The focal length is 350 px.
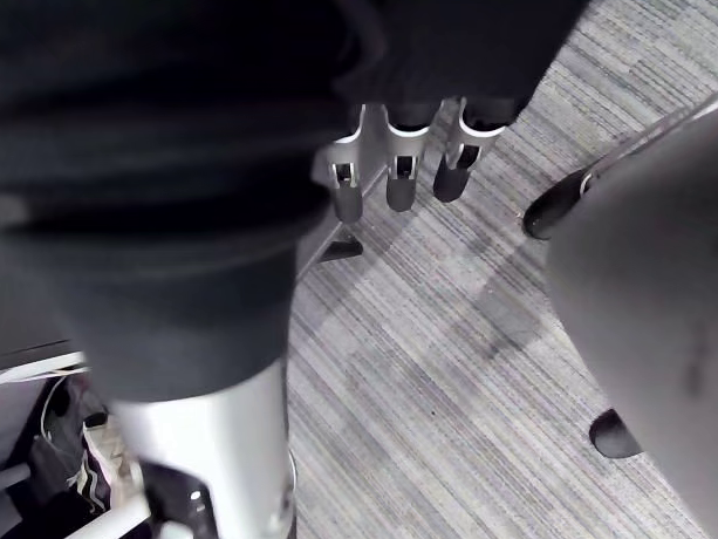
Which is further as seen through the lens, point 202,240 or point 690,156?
point 690,156

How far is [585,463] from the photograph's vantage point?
551 mm

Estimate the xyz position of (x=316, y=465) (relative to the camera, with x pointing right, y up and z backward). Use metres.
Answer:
(-0.090, -0.418, -0.739)

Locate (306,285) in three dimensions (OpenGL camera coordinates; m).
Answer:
(-0.111, -0.033, -0.742)

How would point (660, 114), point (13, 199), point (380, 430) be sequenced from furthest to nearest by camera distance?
point (380, 430), point (660, 114), point (13, 199)

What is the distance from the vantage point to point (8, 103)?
1.41 inches

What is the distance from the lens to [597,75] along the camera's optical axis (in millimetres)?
546

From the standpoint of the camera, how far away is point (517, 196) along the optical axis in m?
0.589

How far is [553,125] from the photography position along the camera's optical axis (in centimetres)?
56.8

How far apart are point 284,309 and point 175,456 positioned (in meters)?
0.036

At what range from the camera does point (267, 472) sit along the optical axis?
7.9 cm

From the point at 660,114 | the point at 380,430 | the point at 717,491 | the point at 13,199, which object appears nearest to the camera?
the point at 13,199

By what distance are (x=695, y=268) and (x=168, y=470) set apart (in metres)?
0.201

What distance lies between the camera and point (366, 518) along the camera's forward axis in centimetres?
69.6

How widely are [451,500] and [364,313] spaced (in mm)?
374

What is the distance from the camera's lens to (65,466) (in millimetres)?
1082

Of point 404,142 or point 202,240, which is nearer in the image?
point 202,240

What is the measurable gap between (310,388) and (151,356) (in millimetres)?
729

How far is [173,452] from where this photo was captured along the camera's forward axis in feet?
0.220

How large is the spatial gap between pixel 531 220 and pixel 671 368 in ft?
1.439

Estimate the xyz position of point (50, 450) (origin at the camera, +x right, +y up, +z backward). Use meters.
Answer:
(-0.997, -0.585, -1.104)

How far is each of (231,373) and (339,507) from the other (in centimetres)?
81.2

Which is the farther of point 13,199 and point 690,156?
point 690,156
